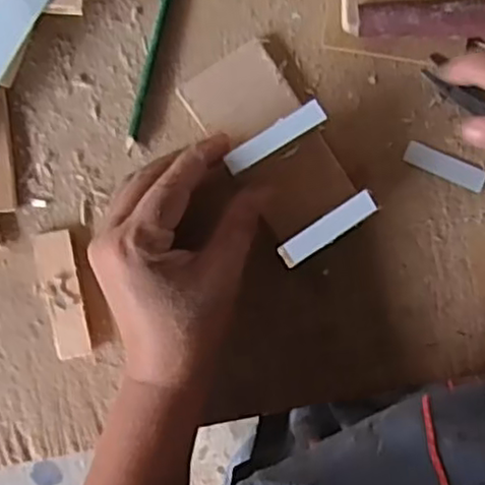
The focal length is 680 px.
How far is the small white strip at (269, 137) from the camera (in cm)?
35.9
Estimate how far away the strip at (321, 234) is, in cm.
34.9
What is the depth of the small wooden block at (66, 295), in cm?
40.2
